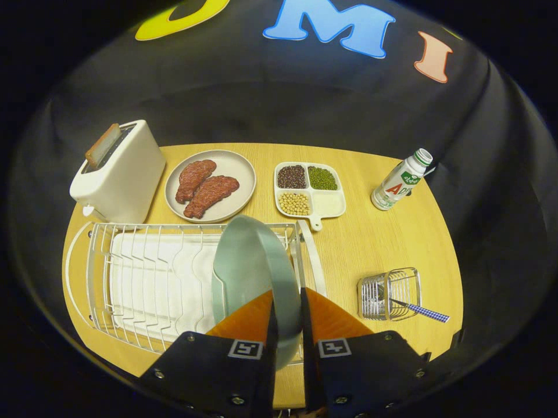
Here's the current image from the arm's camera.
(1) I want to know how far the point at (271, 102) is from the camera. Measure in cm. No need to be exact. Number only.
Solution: 46
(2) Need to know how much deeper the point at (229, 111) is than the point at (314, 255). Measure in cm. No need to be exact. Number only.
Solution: 25
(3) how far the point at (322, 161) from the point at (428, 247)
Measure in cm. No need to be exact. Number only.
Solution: 39
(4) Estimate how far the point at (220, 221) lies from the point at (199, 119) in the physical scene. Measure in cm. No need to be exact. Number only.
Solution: 37
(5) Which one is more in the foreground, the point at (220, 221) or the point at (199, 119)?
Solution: point at (220, 221)
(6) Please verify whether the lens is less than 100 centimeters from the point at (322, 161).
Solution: yes
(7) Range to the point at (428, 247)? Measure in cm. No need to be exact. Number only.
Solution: 37
